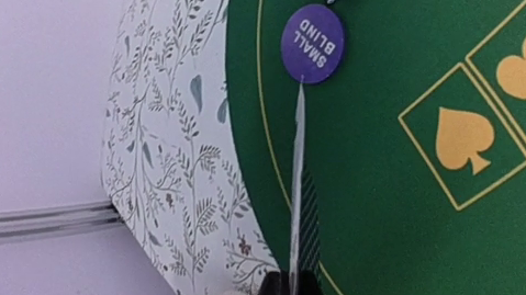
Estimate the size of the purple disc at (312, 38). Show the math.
Real span ~ 4.6 cm
Endpoints: (312, 4), (312, 83)
Apparent span = 83 - 4 = 79 px
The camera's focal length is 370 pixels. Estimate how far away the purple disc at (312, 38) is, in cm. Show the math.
Distance from the camera = focal length * real span / apparent span = 370 * 4.6 / 79 = 21.5 cm
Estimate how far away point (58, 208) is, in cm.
44.7
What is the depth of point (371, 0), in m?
0.192
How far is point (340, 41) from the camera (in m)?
0.202
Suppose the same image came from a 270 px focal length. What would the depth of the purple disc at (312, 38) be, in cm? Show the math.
Distance from the camera = focal length * real span / apparent span = 270 * 4.6 / 79 = 15.7 cm
